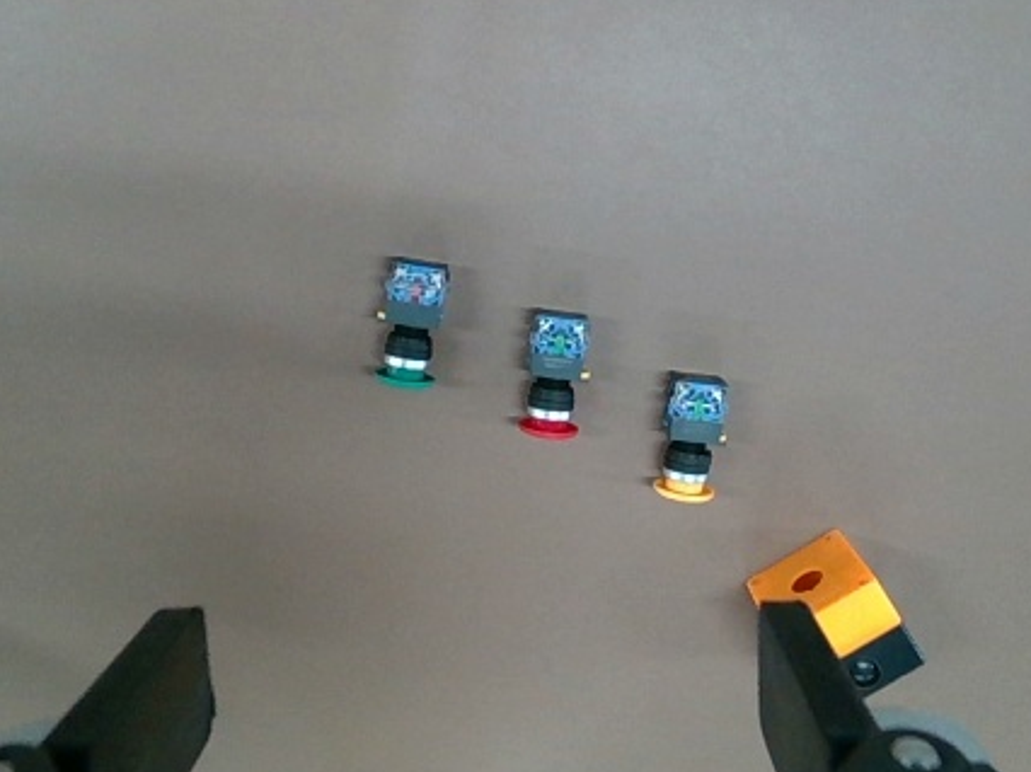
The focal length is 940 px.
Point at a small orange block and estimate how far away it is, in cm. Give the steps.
Location: (826, 577)
Endpoints: (794, 556), (853, 650)
Span in the image = √((853 - 794)² + (650 - 556)²) = 111 px
Physical span ≈ 7.0 cm
Depth = focal length · physical span / span in the image = 940 · 7.0 / 111 = 59.3 cm
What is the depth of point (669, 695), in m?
0.64
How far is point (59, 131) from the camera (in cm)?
57.7
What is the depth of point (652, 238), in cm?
59.0
